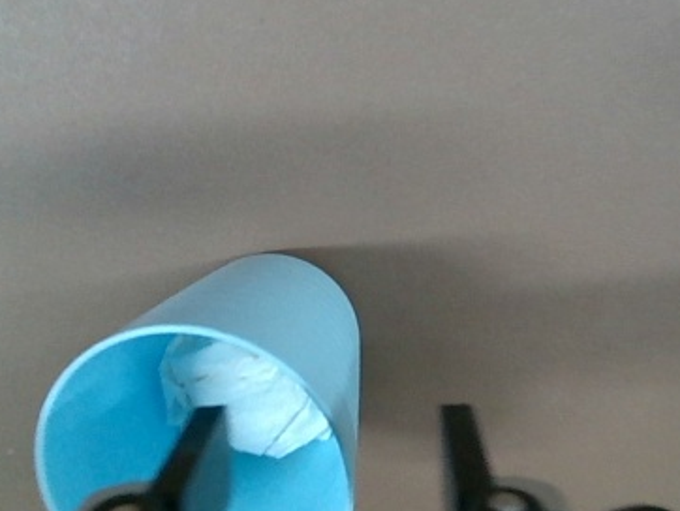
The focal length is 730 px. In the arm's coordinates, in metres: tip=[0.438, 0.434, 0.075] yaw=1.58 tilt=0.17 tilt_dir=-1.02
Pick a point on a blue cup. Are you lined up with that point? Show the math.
Blue cup: pixel (104, 433)
Going straight down, the gripper lands at: (339, 423)
Offset right in the picture ≈ -0.062 m
Offset up in the picture ≈ -0.009 m
Picture right, in the arm's axes = (cos(yaw), sin(yaw)) = (cos(1.58), sin(1.58)) = (-0.009, 1.000)
Picture up, in the arm's axes = (-sin(yaw), cos(yaw)) = (-1.000, -0.009)
Move = offset right × picture right + offset up × picture up = -0.062 × (-0.009, 1.000) + (-0.009) × (-1.000, -0.009) = (0.010, -0.062) m
New position = tip + move = (0.438, 0.434) + (0.010, -0.062) = (0.448, 0.372) m
Distance to move = √(0.010² + (-0.062)²) = 0.063 m
Lined up (within 0.02 m)? 0.063 ≥ 0.02, so no
